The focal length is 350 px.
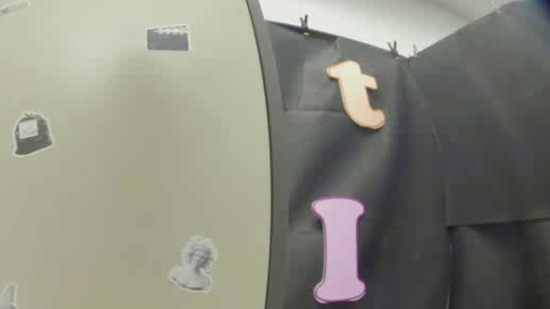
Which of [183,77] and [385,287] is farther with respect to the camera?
[385,287]

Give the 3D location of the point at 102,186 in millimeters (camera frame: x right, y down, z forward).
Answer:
(-142, 27, 255)

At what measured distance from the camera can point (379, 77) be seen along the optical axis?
117.9cm

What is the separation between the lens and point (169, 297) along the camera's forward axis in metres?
0.246

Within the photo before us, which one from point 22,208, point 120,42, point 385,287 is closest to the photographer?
point 22,208

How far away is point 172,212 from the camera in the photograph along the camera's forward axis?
26.8 centimetres

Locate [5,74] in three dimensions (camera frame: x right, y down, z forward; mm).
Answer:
(-247, -113, 255)

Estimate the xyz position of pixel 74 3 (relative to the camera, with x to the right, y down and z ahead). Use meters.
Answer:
(-0.193, -0.215, 0.310)

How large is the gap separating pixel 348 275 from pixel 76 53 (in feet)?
2.942

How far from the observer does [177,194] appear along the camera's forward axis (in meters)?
0.274

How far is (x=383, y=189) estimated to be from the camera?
3.486 ft

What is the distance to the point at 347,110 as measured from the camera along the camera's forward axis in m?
1.080

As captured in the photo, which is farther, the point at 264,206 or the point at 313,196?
the point at 313,196

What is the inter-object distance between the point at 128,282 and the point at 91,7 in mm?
334

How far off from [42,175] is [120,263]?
11.3 centimetres

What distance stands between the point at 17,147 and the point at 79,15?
187 mm

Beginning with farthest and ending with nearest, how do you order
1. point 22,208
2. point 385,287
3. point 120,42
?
point 385,287, point 120,42, point 22,208

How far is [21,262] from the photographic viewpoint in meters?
0.208

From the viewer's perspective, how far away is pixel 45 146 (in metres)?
0.248

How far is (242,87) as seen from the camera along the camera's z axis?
32.8cm

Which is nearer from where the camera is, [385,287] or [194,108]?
[194,108]

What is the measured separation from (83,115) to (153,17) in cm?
15.3

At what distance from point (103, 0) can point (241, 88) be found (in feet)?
0.639
